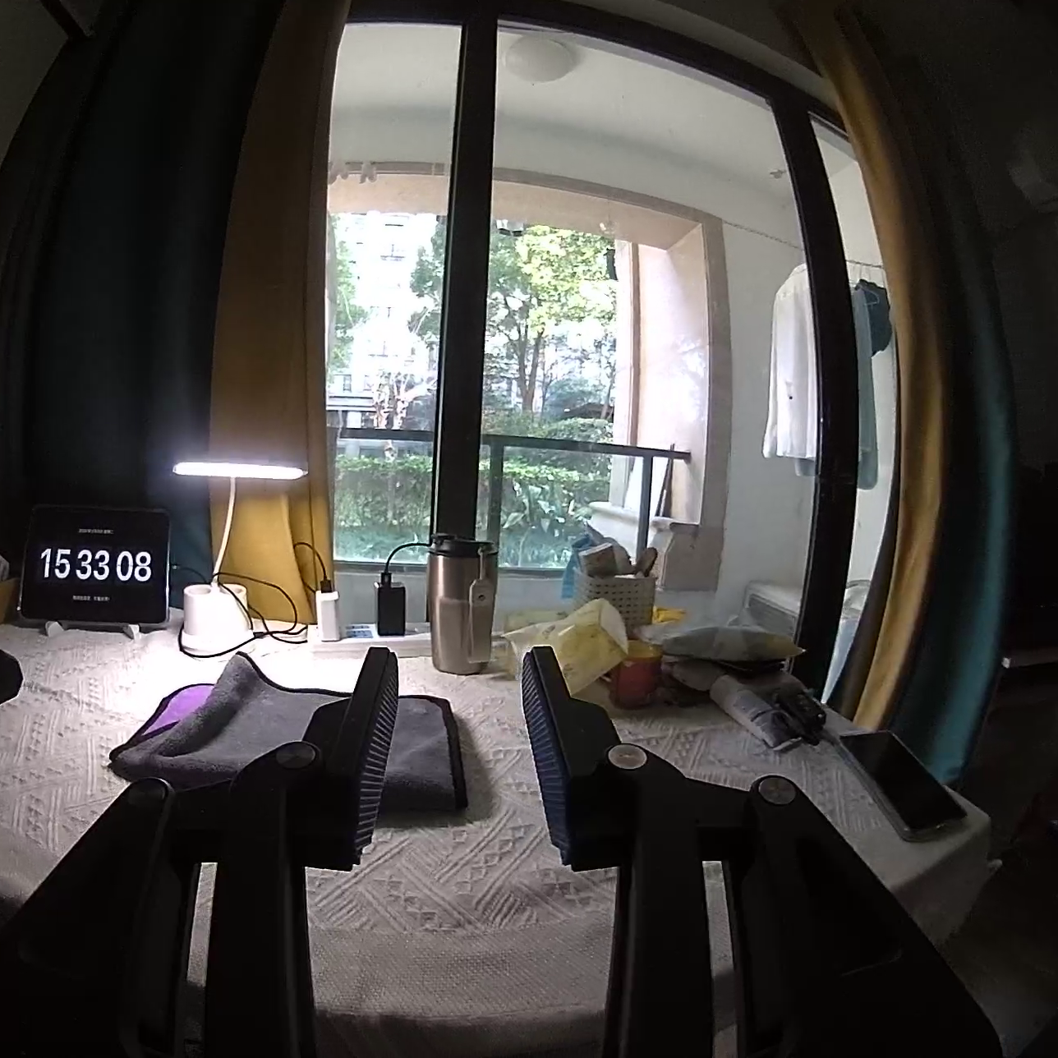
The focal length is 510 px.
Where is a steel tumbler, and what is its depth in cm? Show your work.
Pixel: (462, 603)
Opposite edges: (427, 603), (495, 607)
Apparent size = √((495 - 427)² + (607 - 603)²) = 68 px
Physical size ≈ 8.4 cm
Depth = focal length · physical size / apparent size = 510 · 8.4 / 68 = 63.0 cm
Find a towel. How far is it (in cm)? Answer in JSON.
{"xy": [269, 730], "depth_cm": 42.2}
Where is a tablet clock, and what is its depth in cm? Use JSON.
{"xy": [94, 566], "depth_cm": 61.4}
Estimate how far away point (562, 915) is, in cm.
22.9
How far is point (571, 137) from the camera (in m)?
1.884
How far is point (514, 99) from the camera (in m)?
1.777
